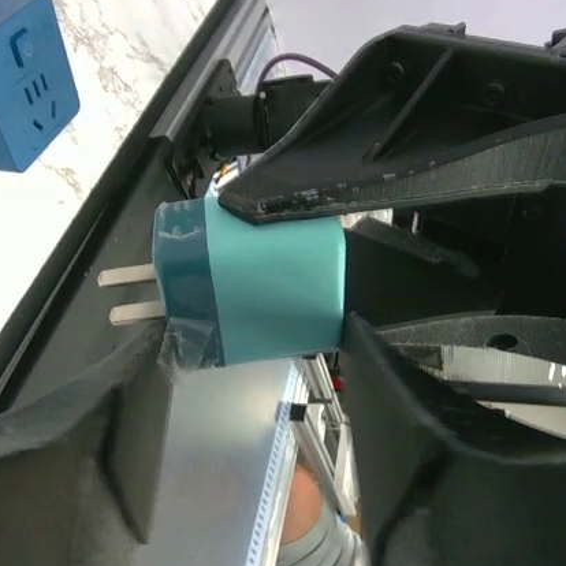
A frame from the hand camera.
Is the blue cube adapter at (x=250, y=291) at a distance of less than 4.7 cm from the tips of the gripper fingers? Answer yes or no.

Yes

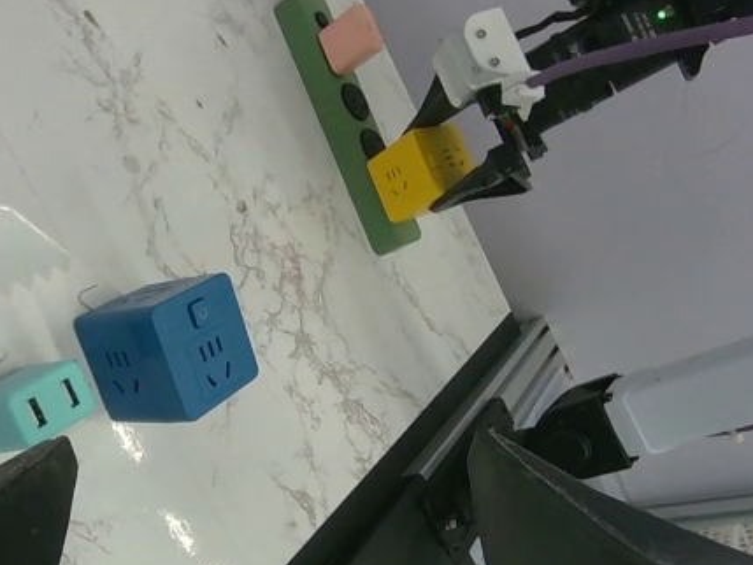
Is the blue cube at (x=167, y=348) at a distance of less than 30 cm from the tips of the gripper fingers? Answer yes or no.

Yes

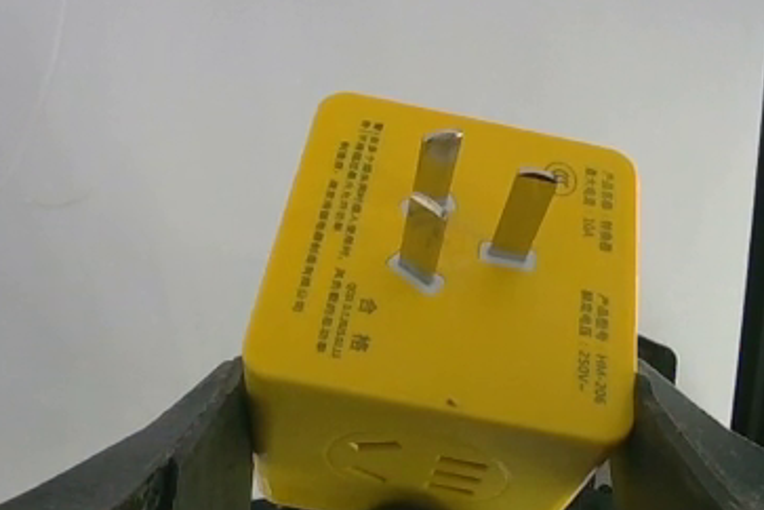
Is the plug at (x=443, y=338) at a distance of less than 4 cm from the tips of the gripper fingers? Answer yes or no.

Yes

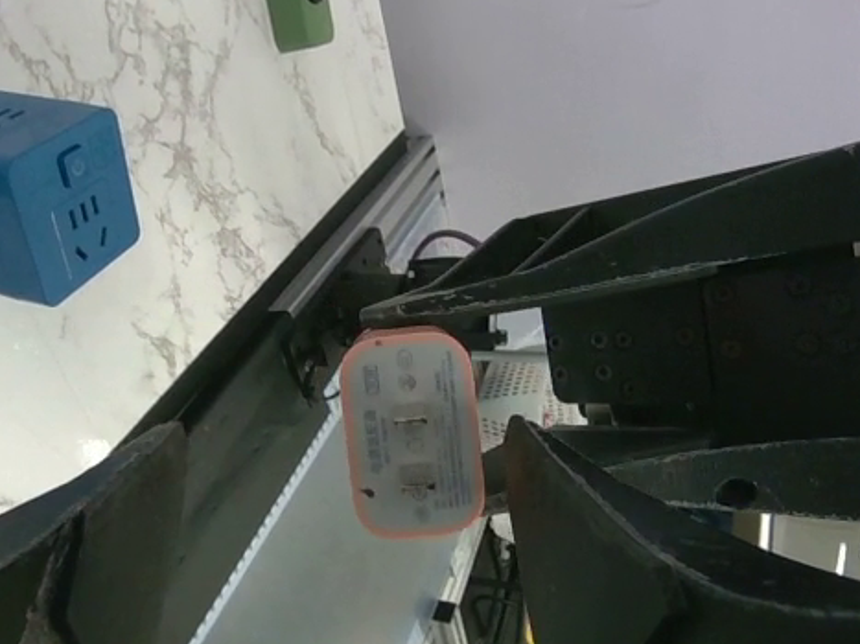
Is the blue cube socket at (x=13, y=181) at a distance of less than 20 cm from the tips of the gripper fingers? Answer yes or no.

Yes

